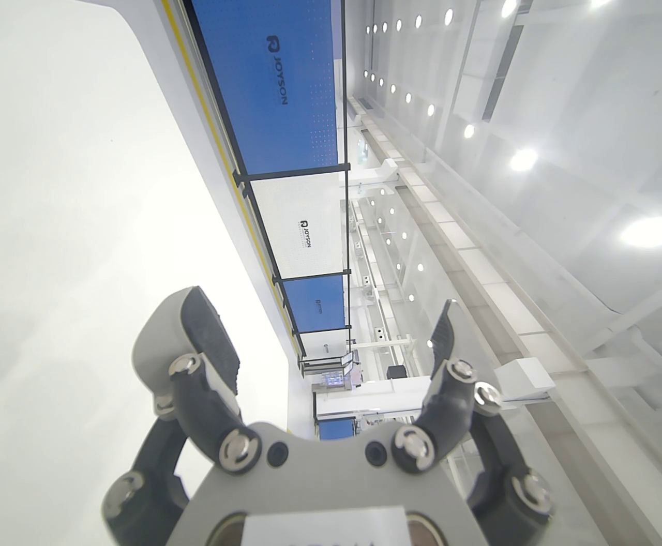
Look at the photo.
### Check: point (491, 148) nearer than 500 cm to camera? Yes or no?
yes

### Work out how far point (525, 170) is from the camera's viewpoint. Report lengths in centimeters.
297.8 cm

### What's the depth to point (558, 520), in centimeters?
221.6 cm

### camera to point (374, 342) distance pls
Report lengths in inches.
206.6 in

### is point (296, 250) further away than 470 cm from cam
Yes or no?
no

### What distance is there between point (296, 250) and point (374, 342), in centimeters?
336.7 cm

